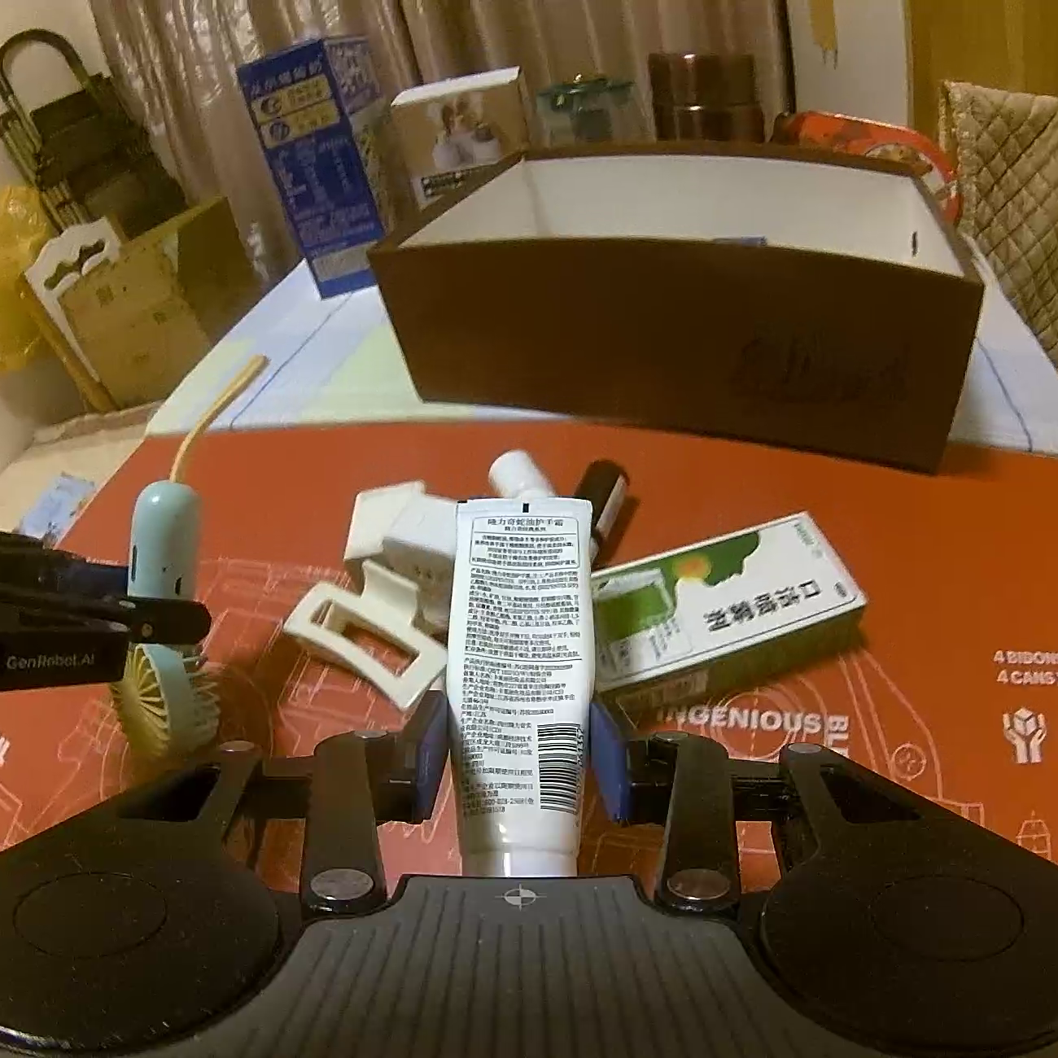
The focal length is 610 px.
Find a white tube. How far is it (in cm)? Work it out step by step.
Pixel: (522, 608)
Edge pixels: (447, 687), (592, 687)
Size in the image = 592 − 447 = 145 px
Real size ≈ 3.5 cm
Depth = focal length × real size / size in the image = 610 × 3.5 / 145 = 14.7 cm
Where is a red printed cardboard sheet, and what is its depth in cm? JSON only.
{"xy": [1007, 684], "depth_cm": 20.0}
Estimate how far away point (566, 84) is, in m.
0.47
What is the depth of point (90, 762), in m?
0.27
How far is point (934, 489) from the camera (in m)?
0.28
